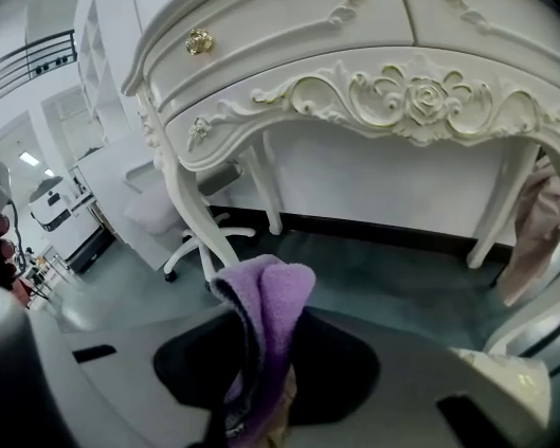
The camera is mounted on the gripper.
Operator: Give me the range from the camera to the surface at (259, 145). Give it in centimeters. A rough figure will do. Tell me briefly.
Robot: The surface at (259, 145) sits 60 centimeters from the camera.
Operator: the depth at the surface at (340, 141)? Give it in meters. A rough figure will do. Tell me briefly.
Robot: The surface at (340, 141) is at a depth of 0.51 meters.
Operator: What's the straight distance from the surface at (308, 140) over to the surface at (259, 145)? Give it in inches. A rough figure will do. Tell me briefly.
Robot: Measured in 3D, the distance from the surface at (308, 140) to the surface at (259, 145) is 8 inches.
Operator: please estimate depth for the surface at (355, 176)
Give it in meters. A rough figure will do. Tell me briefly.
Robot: Measured from the camera, the surface at (355, 176) is 0.57 meters away.
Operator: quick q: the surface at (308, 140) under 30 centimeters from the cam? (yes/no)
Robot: No
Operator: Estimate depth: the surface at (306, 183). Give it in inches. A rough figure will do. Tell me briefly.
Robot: In this image, the depth of the surface at (306, 183) is roughly 27 inches.
